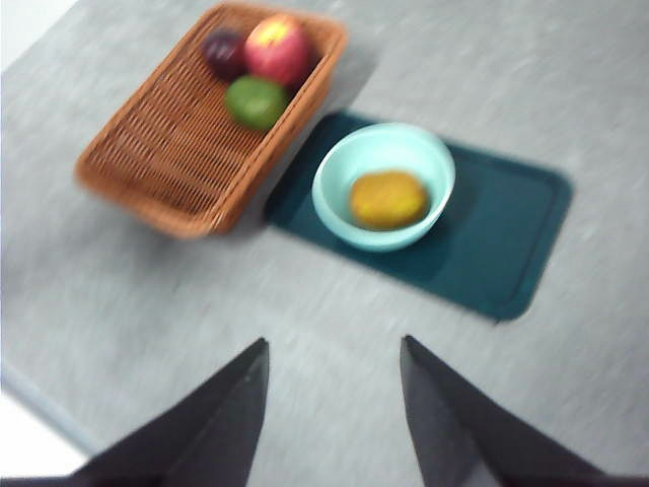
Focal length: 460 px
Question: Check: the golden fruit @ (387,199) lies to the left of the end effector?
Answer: No.

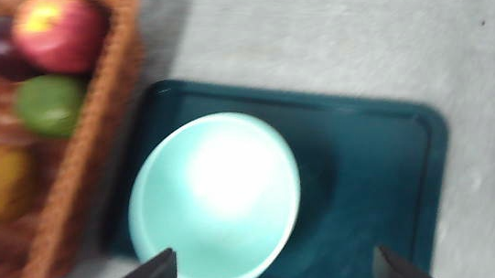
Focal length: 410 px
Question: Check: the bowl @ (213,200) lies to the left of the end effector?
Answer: Yes.

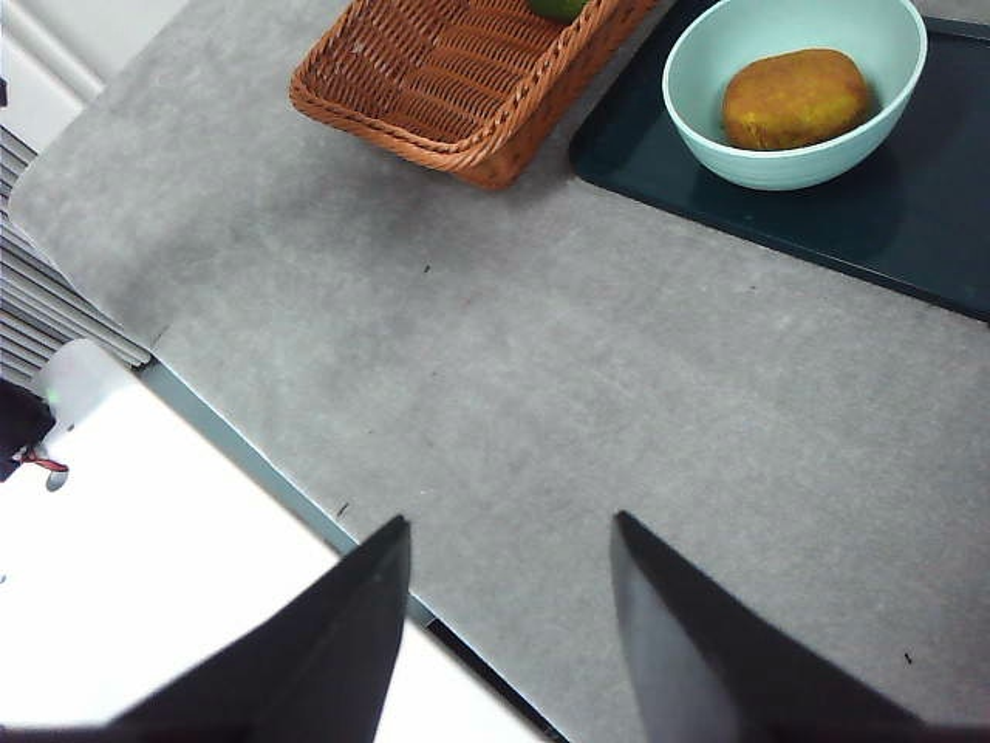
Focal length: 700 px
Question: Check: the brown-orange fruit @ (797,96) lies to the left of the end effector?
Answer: No.

